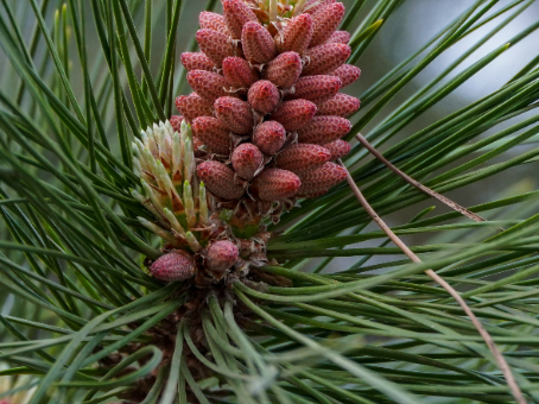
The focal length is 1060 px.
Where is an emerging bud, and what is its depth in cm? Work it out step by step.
Pixel: (169, 176)
Edges: (160, 122), (181, 237)
Span in pixels = √((181 − 160)² + (237 − 122)²) = 117 px
Physical span ≈ 2.2 cm
Distance from the camera = focal length × physical span ÷ span in pixels = 1060 × 2.2 ÷ 117 = 19.9 cm
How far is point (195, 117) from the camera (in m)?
0.210
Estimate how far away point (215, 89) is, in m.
0.206
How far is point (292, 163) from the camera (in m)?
0.206
